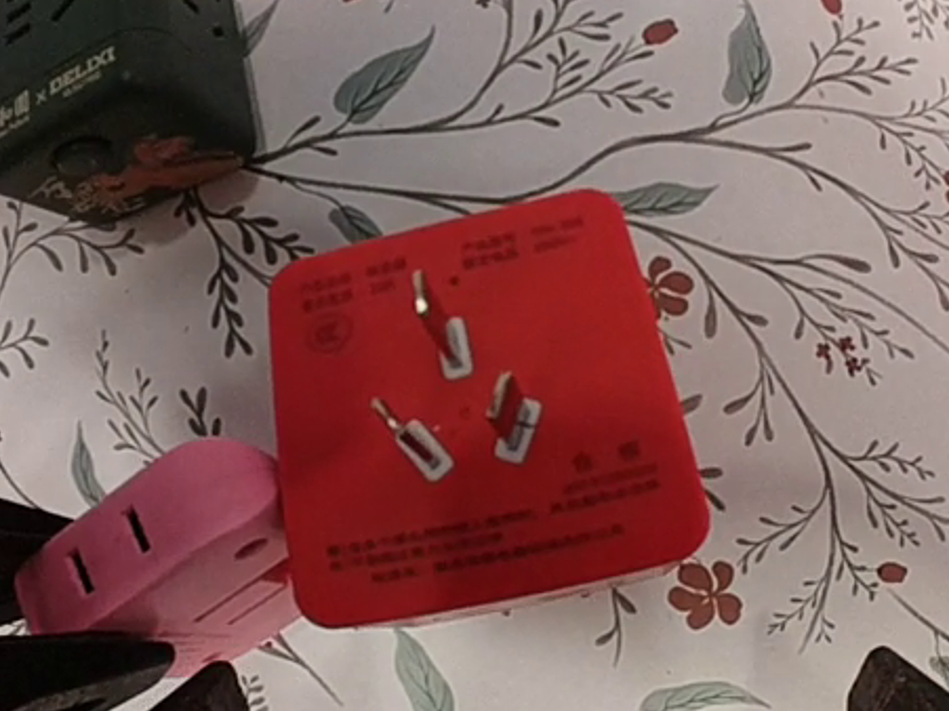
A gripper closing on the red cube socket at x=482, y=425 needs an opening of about 5.8 cm.
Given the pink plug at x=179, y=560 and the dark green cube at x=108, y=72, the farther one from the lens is the dark green cube.
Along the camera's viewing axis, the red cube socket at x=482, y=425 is 10.0 cm out.
